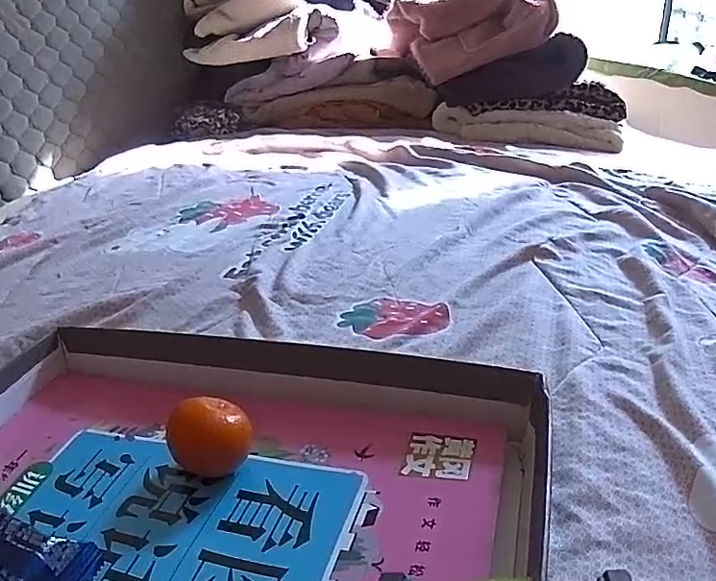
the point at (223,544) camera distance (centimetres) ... 21
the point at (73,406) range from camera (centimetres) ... 32
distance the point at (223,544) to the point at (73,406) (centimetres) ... 16
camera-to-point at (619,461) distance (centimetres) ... 25
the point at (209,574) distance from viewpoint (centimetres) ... 20
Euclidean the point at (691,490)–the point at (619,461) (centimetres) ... 4
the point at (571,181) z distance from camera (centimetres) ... 73
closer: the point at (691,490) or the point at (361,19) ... point at (691,490)
